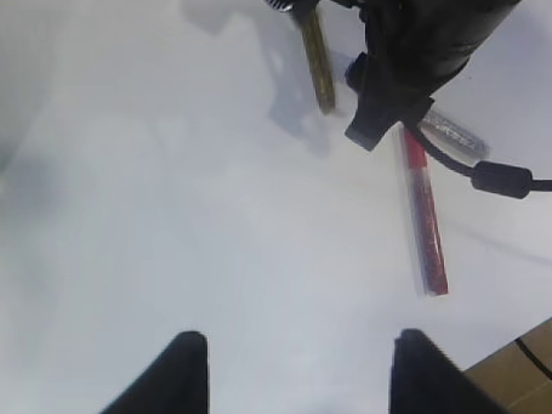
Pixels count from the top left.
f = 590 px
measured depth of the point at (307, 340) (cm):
43
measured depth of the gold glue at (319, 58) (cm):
44
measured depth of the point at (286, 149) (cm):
44
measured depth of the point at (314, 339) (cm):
43
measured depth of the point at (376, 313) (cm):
44
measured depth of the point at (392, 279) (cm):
45
